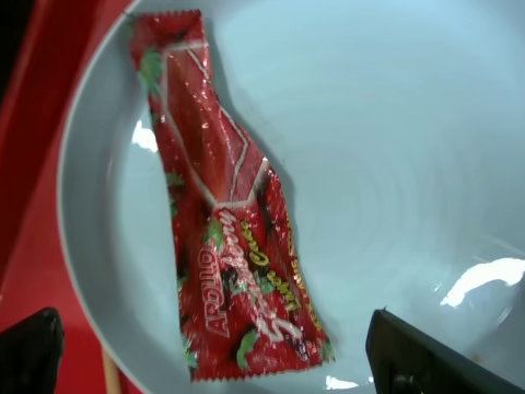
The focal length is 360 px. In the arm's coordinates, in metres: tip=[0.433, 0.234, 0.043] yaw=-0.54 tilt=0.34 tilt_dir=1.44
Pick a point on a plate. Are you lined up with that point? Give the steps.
Plate: at (394, 96)
Spot straight below the gripper: (228, 278)
Error right in the image ≈ 0.055 m
Error up in the image ≈ 0.066 m
Image right, in the arm's axes = (cos(yaw), sin(yaw)) = (cos(-0.54), sin(-0.54)) = (0.858, -0.514)
Image up, in the arm's axes = (-sin(yaw), cos(yaw)) = (0.514, 0.858)
Move = error right × image right + error up × image up = 0.055 × (0.858, -0.514) + 0.066 × (0.514, 0.858) = (0.081, 0.028) m
New position = tip + move = (0.433, 0.234) + (0.081, 0.028) = (0.514, 0.262) m
Length of the move = √(0.081² + 0.028²) = 0.086 m
Lined up (within 0.02 m)? 0.086 ≥ 0.02, so no
